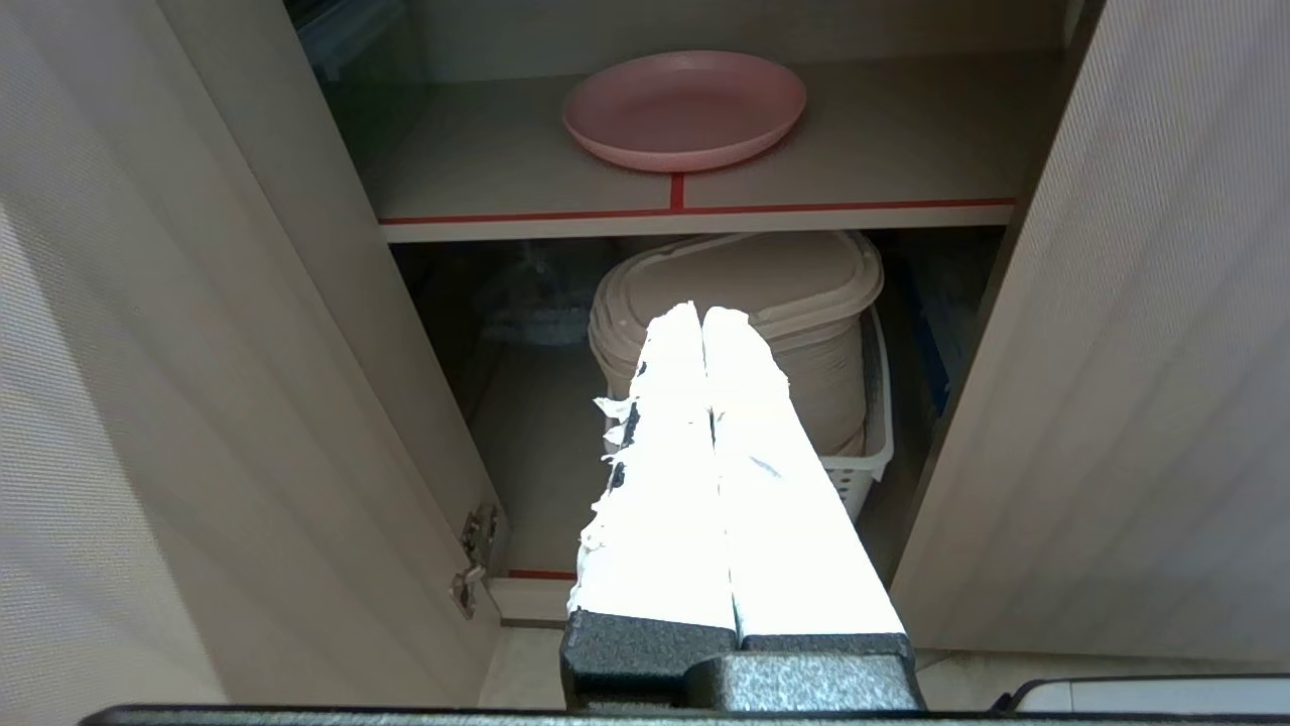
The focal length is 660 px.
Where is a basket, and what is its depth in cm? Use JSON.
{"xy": [857, 474], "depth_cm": 57.6}
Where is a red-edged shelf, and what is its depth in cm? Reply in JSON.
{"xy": [695, 213], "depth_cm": 46.5}
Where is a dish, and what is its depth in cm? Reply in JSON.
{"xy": [685, 109], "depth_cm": 56.1}
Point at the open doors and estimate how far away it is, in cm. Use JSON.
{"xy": [1129, 354], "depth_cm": 36.8}
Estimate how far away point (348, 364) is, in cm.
43.6
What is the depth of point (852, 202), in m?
0.456
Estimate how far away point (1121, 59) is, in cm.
25.5
